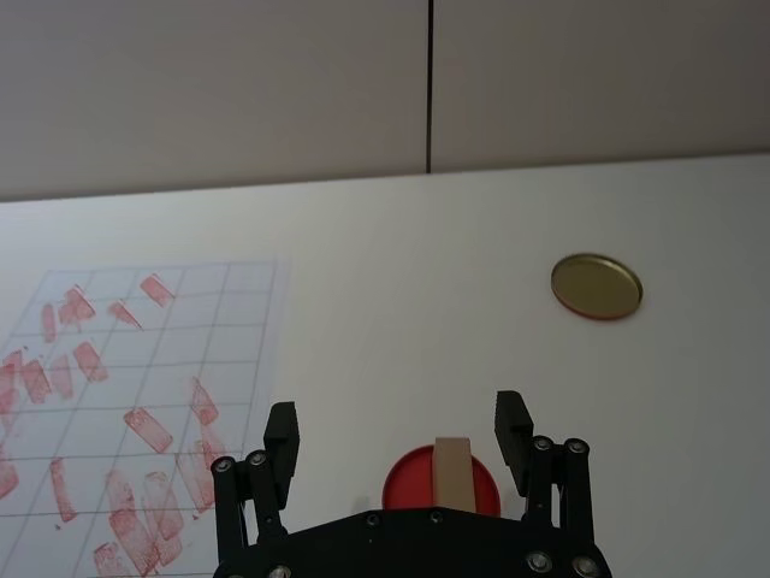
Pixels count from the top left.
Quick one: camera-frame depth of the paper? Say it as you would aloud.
Thirteen inches.
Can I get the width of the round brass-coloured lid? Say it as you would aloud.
Three inches.
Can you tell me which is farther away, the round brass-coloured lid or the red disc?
The round brass-coloured lid.
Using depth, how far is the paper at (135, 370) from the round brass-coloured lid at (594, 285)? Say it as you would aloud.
Fourteen inches.
